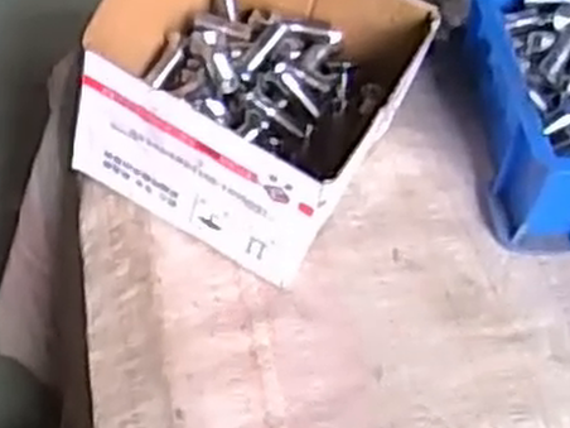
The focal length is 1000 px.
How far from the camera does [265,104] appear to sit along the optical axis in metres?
0.510

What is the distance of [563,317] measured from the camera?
0.519 meters

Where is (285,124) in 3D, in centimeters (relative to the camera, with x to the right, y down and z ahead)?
(0.0, -4.6, 51.7)

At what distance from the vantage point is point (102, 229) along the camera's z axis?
50.1 cm

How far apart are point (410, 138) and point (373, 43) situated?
0.212ft

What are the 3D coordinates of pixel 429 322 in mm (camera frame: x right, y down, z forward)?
(69, 52, 500)

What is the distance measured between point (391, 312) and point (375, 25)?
15.1 centimetres

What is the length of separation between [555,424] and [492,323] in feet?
0.178

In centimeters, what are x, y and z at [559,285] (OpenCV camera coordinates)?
(13.9, 3.6, 53.3)

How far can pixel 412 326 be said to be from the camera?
1.632ft

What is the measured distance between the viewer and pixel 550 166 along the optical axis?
49.5 cm

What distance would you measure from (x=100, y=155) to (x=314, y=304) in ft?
0.418

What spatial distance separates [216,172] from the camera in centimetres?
45.5

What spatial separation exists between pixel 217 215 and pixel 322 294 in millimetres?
67

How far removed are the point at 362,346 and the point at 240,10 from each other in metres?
0.201

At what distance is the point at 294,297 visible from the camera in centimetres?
49.2

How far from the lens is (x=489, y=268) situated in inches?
20.85

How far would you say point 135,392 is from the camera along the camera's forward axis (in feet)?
1.475
